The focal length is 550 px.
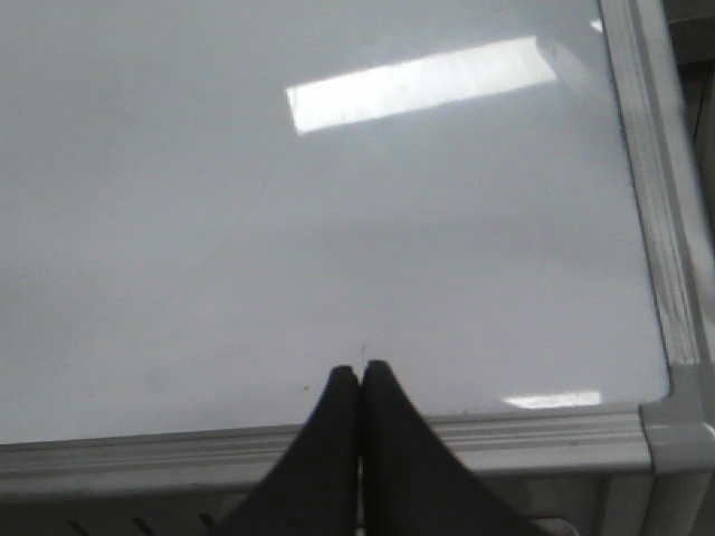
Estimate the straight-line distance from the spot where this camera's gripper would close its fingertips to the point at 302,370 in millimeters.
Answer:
79

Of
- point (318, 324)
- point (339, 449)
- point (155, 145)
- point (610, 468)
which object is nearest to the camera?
point (339, 449)

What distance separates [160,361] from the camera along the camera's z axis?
0.660 feet

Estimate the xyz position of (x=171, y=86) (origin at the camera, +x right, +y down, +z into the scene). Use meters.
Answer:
(-0.074, -0.066, 0.213)

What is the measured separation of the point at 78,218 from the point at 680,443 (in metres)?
0.225

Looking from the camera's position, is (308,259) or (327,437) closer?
(327,437)

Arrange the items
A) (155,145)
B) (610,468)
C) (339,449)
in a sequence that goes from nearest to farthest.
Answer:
(339,449) → (610,468) → (155,145)

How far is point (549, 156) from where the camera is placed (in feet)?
0.642

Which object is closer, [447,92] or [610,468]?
[610,468]

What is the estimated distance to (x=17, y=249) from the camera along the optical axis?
0.695ft

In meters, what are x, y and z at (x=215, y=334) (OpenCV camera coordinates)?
(-0.054, 0.029, 0.200)

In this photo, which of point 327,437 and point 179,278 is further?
point 179,278

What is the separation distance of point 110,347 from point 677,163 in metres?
0.211

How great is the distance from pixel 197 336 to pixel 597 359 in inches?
5.46

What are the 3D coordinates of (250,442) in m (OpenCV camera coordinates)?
(-0.038, 0.064, 0.189)

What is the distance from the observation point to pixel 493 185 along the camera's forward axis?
197 millimetres

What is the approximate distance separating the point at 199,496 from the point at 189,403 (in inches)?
1.23

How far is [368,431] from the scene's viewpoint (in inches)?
3.49

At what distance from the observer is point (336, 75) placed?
8.31 inches

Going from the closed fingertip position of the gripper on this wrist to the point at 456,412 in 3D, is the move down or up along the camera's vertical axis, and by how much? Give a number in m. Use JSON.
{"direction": "down", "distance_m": 0.020}

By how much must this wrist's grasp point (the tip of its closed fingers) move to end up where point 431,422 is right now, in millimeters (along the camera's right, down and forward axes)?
(22, 23, 65)

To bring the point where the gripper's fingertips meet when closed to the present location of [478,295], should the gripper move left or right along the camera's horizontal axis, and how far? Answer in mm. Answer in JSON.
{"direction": "right", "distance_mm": 40}

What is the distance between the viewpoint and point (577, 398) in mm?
177

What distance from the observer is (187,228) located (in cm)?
21.0

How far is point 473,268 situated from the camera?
7.56 inches

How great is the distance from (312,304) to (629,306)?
0.107m

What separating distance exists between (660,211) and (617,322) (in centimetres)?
4.0
